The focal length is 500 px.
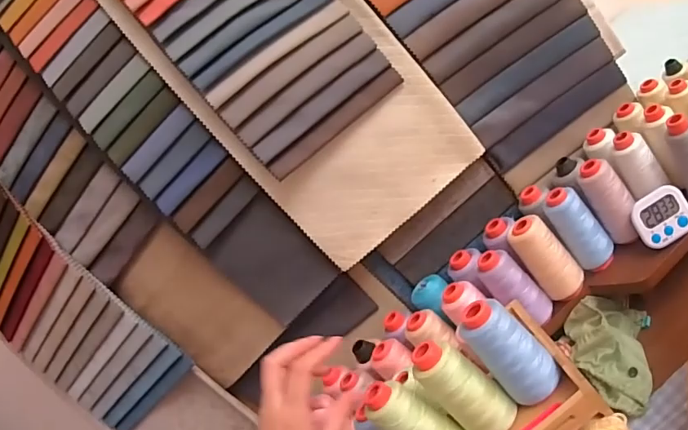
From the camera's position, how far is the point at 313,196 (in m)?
0.56

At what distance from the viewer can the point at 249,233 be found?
580 mm

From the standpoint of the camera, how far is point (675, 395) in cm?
42.3

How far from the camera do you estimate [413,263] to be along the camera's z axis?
64.1 centimetres

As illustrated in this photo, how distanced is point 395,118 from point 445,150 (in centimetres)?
7.0

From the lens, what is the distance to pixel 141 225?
1.894 feet

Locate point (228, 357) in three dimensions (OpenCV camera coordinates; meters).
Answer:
(-0.156, 0.184, 0.631)

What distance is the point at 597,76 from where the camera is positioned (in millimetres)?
567

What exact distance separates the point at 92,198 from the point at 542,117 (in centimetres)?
56.5

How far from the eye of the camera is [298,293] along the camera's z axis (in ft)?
1.99

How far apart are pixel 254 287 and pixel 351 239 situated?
132mm

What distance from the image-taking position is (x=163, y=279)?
1.973ft

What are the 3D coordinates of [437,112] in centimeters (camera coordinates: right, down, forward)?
(10.4, -11.9, 56.0)

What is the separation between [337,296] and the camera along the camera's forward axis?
0.64 meters

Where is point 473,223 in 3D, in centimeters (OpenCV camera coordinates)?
(16.5, 1.0, 63.0)
